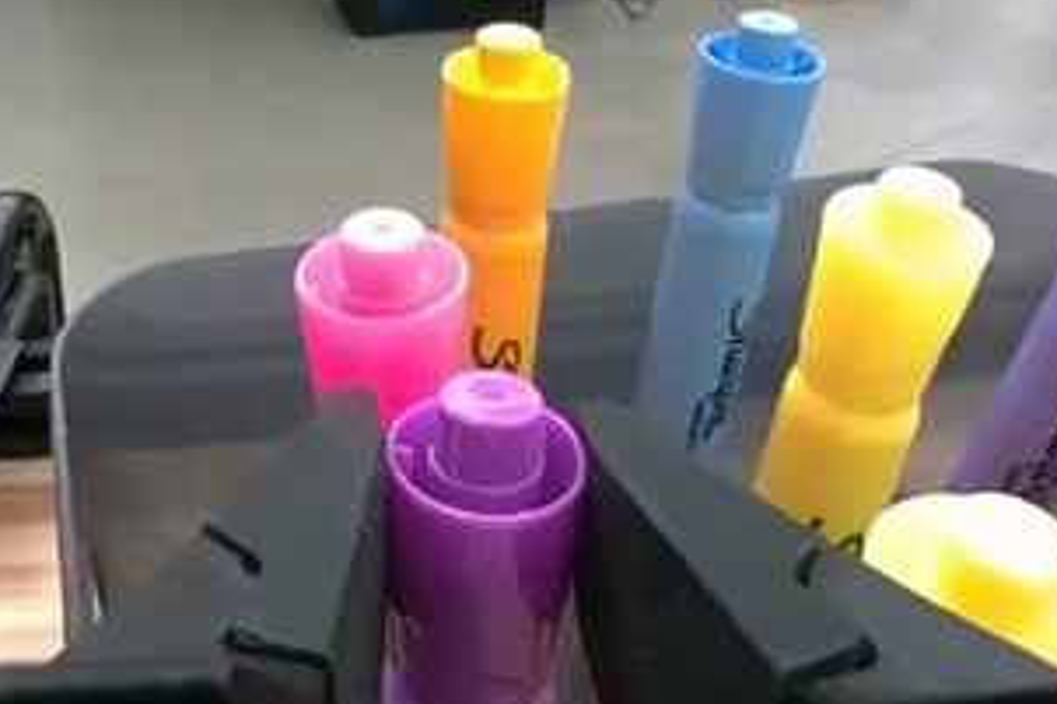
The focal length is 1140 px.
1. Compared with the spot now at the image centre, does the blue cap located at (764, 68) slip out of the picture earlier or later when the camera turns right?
Later.
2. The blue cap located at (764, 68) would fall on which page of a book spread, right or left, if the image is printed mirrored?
Left.
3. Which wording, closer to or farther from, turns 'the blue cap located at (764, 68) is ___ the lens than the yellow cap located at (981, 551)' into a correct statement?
Farther from.
